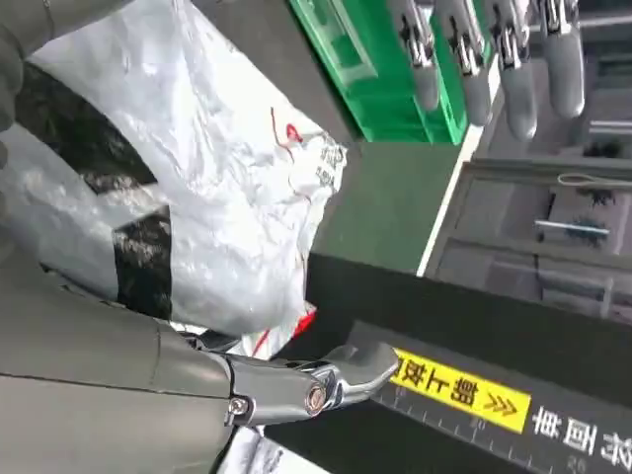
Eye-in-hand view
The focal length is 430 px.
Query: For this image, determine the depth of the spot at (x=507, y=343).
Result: approximately 27 cm
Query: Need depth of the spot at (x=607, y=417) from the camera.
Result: approximately 24 cm
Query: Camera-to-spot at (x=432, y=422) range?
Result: approximately 27 cm
